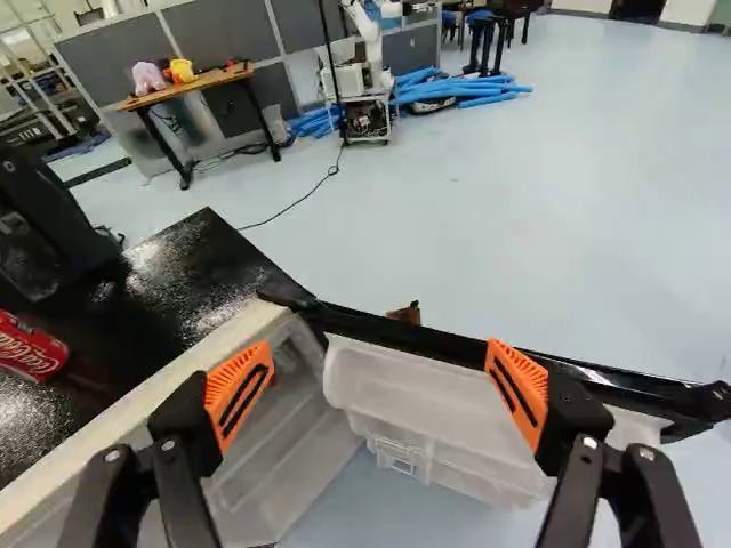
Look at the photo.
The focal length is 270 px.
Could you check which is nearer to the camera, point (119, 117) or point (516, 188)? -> Point (516, 188)
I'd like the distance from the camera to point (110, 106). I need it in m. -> 2.22m
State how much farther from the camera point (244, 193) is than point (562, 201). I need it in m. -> 0.63m
